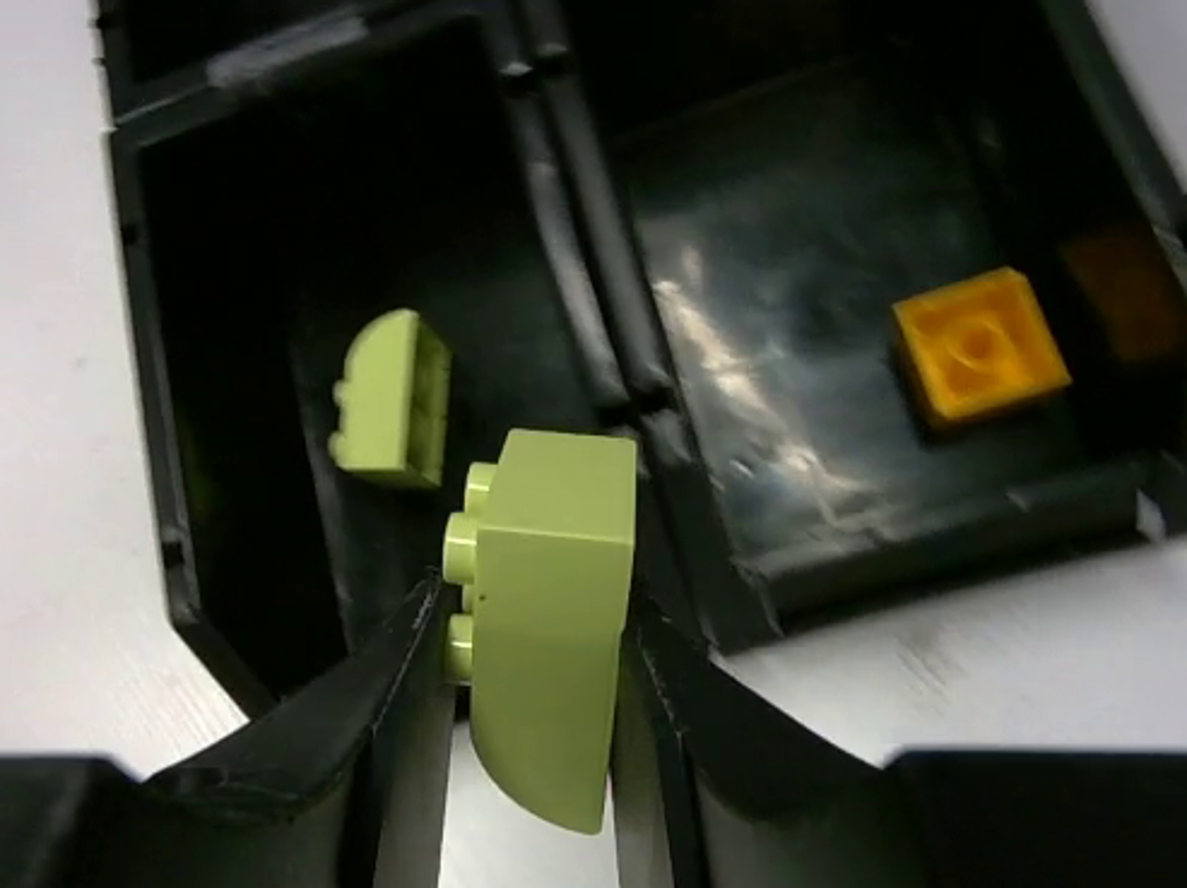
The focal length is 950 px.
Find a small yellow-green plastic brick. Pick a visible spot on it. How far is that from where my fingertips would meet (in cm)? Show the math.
Where the fingertips would meet: pixel (528, 603), depth ≈ 14.9 cm
Small yellow-green plastic brick: pixel (396, 388), depth ≈ 27.2 cm
Forward = object depth - fingertip depth = 27.2 - 14.9 = 12.3 cm
Right of the fingertips ≈ -3.8 cm
Down from the fingertips ≈ -4.4 cm
Total distance = sqrt(forward^2 + right^2 + down^2) = sqrt(12.3^2 + (-3.8)^2 + (-4.4)^2) = 13.6 cm
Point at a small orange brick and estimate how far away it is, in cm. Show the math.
Location: (978, 342)
Edges: (911, 370), (1046, 325)
Span in pixels = sqrt((1046 - 911)^2 + (370 - 325)^2) = 142 px
True span ≈ 3.5 cm
Distance from the camera = focal length * true span / span in pixels = 950 * 3.5 / 142 = 23.4 cm
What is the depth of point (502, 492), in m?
0.121
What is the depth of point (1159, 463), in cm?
21.0
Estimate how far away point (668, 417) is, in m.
0.205
